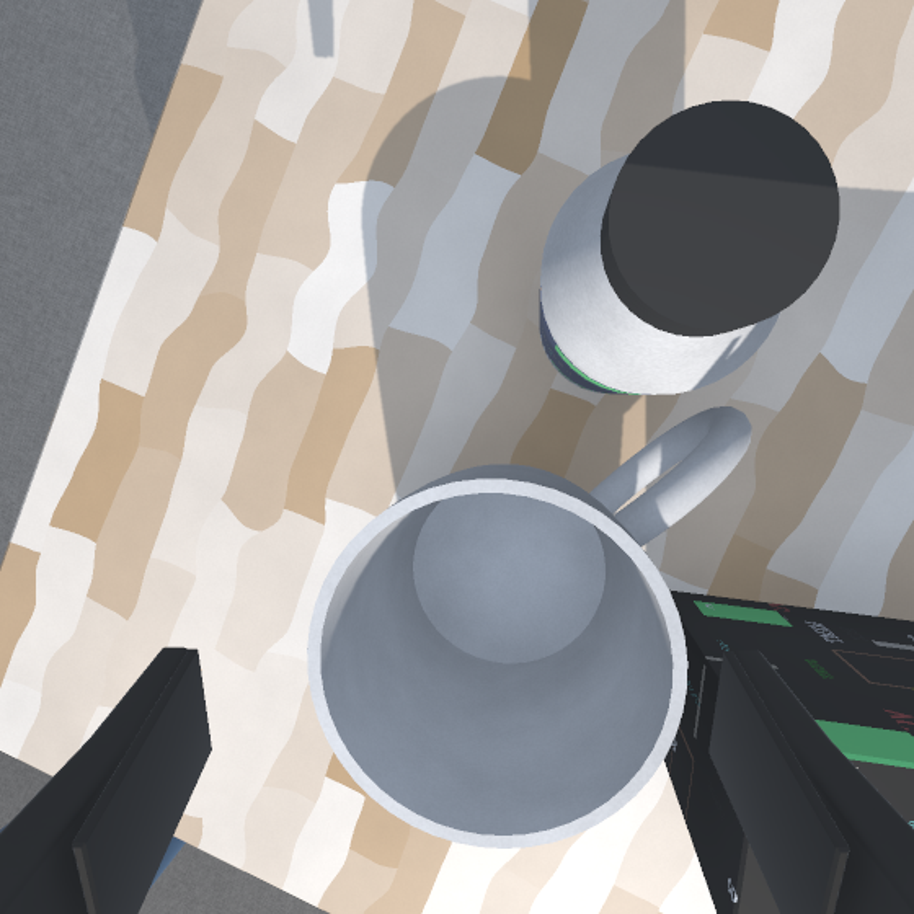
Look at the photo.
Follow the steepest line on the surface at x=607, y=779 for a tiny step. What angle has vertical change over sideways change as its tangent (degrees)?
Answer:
90 deg.
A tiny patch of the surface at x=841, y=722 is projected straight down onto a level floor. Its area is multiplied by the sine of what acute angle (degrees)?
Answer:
0 deg.
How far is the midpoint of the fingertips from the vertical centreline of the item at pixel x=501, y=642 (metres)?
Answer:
0.01 metres.
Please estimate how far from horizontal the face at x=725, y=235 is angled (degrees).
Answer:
0 deg.
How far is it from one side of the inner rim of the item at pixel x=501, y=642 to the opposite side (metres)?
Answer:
0.08 metres.
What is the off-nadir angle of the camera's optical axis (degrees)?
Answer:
8 deg.
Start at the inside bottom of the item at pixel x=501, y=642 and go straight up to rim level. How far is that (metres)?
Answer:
0.09 metres.
